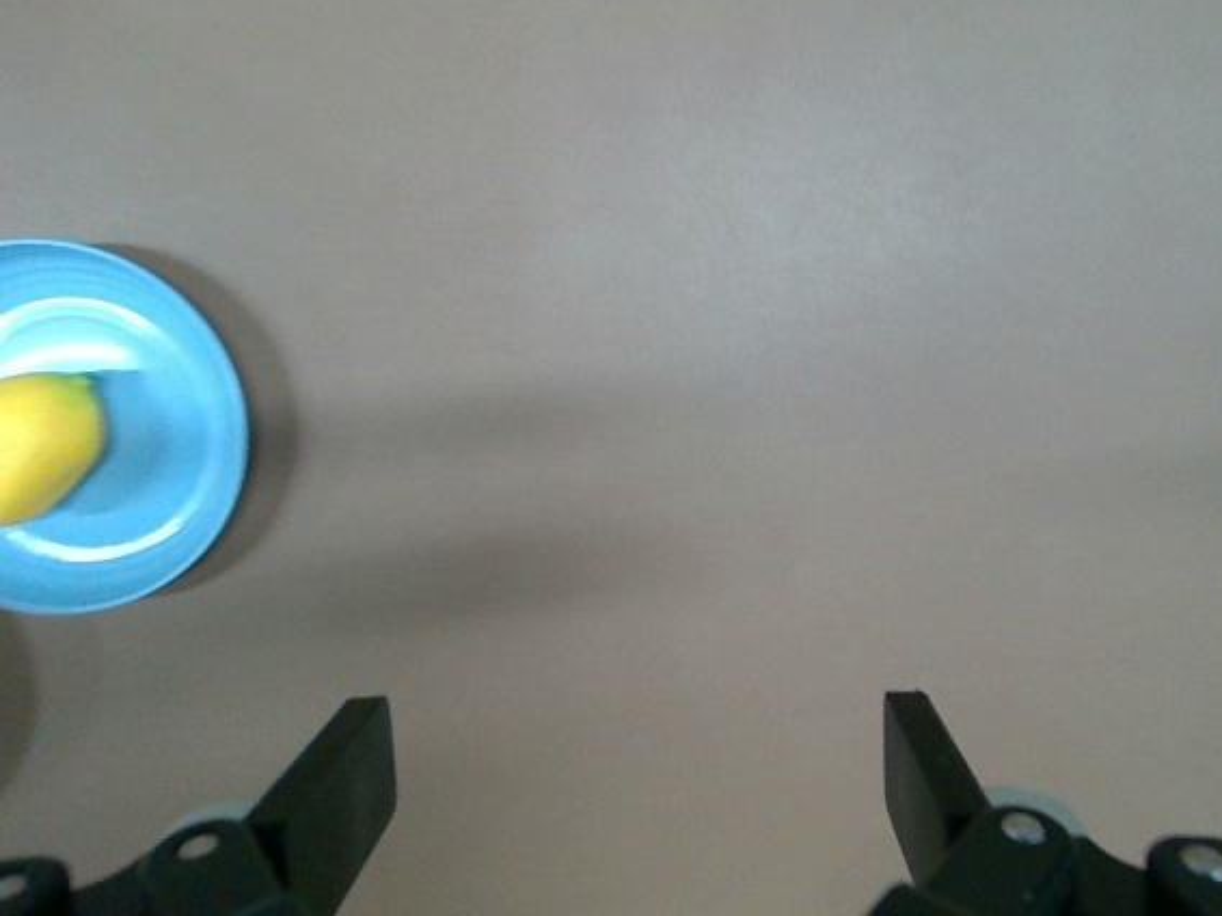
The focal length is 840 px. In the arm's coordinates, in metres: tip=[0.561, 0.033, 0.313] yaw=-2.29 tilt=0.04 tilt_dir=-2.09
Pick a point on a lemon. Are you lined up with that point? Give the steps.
Lemon: pixel (50, 409)
Spot straight below the gripper: (649, 444)
Gap right in the image ≈ -0.306 m
Gap up in the image ≈ 0.030 m
Image right, in the arm's axes = (cos(yaw), sin(yaw)) = (cos(-2.29), sin(-2.29)) = (-0.659, -0.752)
Image up, in the arm's axes = (-sin(yaw), cos(yaw)) = (0.752, -0.659)
Move = gap right × image right + gap up × image up = -0.306 × (-0.659, -0.752) + 0.030 × (0.752, -0.659) = (0.224, 0.210) m
Goal = tip + move = (0.561, 0.033) + (0.224, 0.210) = (0.785, 0.243) m
Length of the move = √(0.224² + 0.210²) = 0.307 m
Lined up (within 0.02 m)? 0.307 ≥ 0.02, so no
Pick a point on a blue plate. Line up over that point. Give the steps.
Blue plate: pixel (83, 310)
Spot straight below the gripper: (649, 444)
Gap right in the image ≈ -0.308 m
Gap up in the image ≈ 0.081 m
Image right, in the arm's axes = (cos(yaw), sin(yaw)) = (cos(-2.29), sin(-2.29)) = (-0.659, -0.752)
Image up, in the arm's axes = (-sin(yaw), cos(yaw)) = (0.752, -0.659)
Move = gap right × image right + gap up × image up = -0.308 × (-0.659, -0.752) + 0.081 × (0.752, -0.659) = (0.264, 0.178) m
Goal = tip + move = (0.561, 0.033) + (0.264, 0.178) = (0.825, 0.211) m
Length of the move = √(0.264² + 0.178²) = 0.318 m
Lined up already (within 0.02 m)? 0.318 ≥ 0.02, so no
